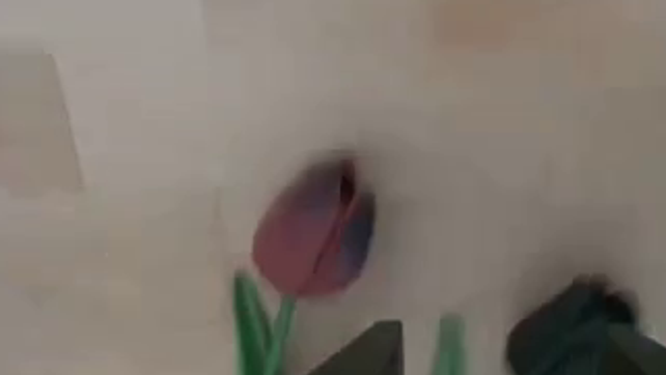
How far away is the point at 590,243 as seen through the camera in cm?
20.9

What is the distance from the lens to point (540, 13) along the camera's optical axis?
190 millimetres

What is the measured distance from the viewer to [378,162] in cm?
21.7

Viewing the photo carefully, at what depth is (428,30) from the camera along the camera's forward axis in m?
0.200

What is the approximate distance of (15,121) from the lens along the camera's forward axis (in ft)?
0.794

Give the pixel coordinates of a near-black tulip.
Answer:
(559, 349)

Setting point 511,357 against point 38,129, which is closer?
point 511,357

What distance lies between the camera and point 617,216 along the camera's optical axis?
0.667 ft

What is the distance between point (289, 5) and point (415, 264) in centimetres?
9.1

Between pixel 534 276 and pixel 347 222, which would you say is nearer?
pixel 347 222

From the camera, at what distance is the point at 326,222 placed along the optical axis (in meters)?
0.193

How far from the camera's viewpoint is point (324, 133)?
21.8 centimetres

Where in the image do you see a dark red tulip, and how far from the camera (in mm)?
(314, 231), 195 mm

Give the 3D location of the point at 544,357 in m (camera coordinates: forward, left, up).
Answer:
(0.198, -0.066, -0.053)

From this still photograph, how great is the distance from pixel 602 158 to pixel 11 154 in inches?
7.72

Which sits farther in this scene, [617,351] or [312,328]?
[312,328]

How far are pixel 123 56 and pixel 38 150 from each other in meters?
0.047

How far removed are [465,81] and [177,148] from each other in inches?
3.81

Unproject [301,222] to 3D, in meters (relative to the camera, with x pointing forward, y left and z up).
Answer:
(0.196, 0.008, -0.010)
